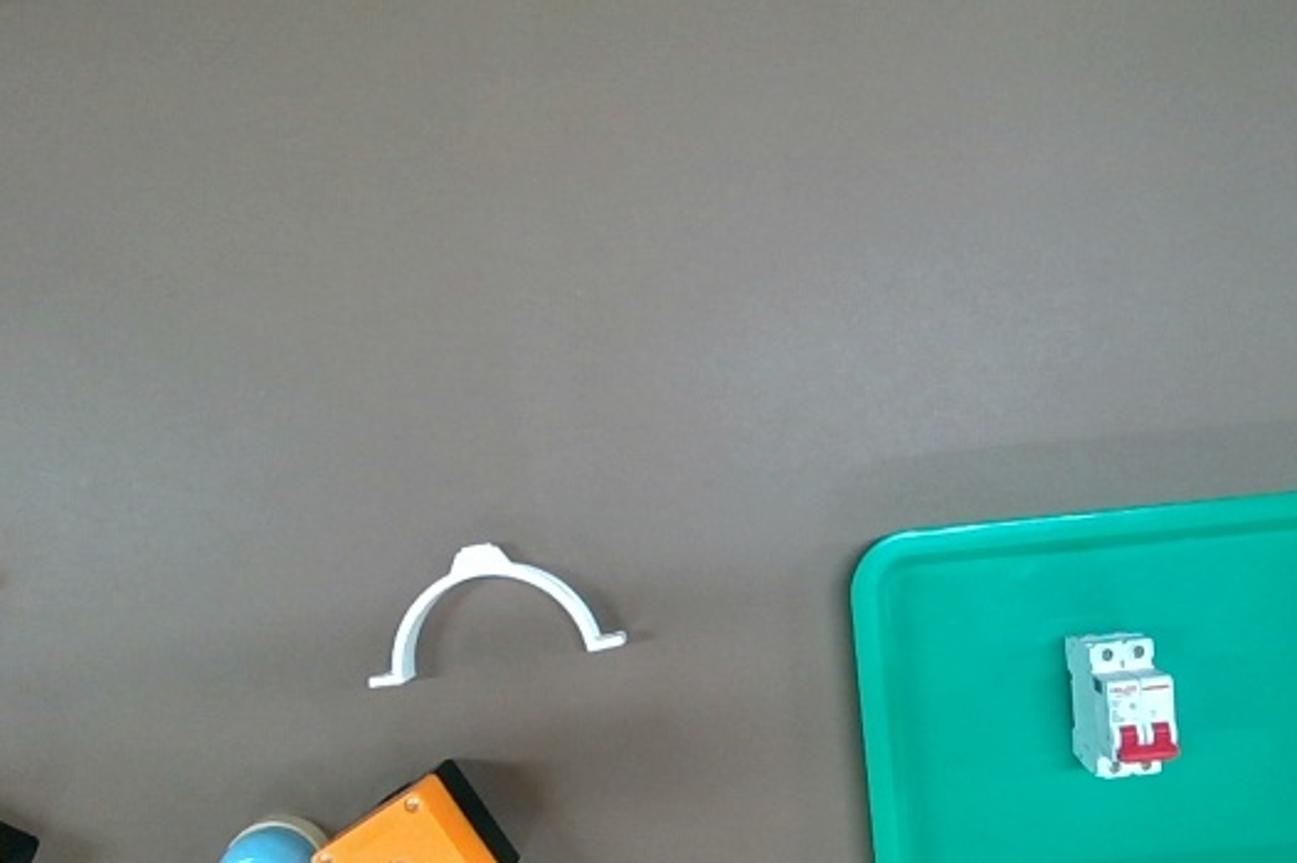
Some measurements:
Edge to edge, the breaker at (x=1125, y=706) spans 55 mm.
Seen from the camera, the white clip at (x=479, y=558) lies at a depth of 555 mm.
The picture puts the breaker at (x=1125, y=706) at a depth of 507 mm.
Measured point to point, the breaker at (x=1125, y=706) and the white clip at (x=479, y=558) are 369 mm apart.
